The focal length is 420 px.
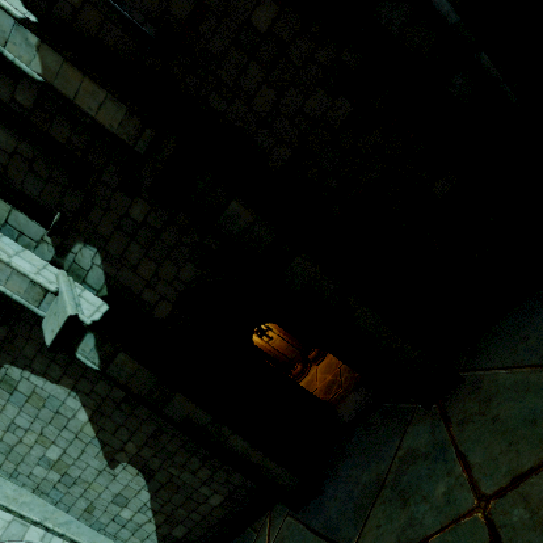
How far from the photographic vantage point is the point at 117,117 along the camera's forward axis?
19.3 ft

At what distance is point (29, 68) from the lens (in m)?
5.77

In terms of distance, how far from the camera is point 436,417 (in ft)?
19.7

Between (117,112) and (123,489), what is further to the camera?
(123,489)

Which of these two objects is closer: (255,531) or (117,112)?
(117,112)

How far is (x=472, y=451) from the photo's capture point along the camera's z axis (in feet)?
16.6

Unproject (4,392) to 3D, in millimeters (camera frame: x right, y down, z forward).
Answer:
(-5294, 2473, 8400)

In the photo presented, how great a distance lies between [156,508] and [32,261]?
231 inches

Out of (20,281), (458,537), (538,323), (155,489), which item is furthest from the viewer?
(155,489)

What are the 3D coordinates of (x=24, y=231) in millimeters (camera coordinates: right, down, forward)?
(-4011, -595, 7114)

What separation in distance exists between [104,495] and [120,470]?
920 millimetres

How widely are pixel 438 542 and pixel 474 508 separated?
0.60 metres

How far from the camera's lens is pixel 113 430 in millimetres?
8359

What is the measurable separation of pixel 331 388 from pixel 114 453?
4782 millimetres

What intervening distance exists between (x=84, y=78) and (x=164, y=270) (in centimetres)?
286

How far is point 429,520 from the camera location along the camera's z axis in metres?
4.93

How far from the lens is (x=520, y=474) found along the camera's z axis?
436cm

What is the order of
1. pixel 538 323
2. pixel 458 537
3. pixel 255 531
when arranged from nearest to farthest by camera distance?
pixel 458 537, pixel 538 323, pixel 255 531

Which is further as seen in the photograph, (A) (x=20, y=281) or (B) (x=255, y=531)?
(B) (x=255, y=531)

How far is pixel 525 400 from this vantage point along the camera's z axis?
16.2 ft

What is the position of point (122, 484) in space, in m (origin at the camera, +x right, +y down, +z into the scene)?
(-3.21, 4.67, 8.84)

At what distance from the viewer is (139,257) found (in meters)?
7.04

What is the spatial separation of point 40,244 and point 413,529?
23.3 feet
